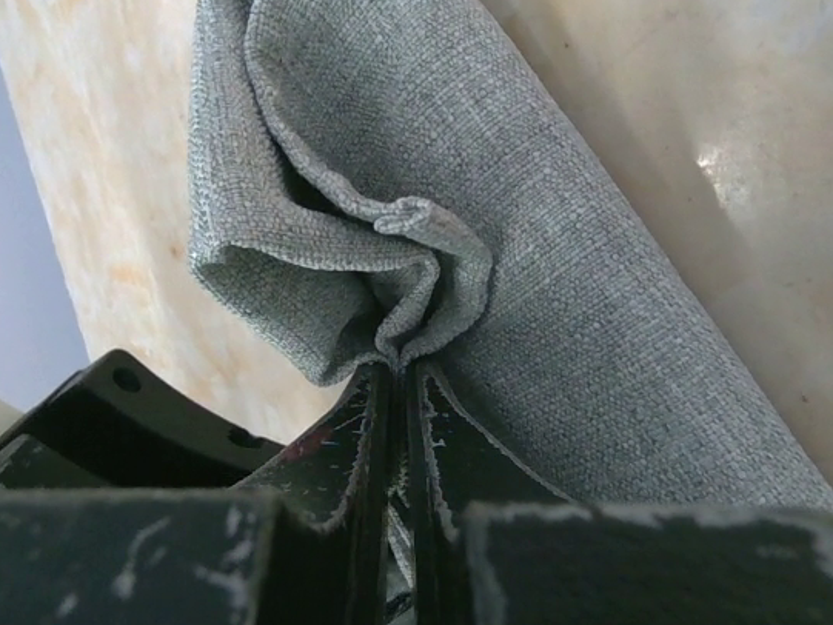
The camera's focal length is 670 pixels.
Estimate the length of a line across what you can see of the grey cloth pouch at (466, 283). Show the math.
True size: about 6.9 cm
Endpoints: (332, 382), (608, 179)
Size in the image = sqrt((608 - 332)^2 + (382 - 179)^2) = 343 px
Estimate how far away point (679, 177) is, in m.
0.11
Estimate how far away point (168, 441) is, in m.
0.16
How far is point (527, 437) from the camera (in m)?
0.13
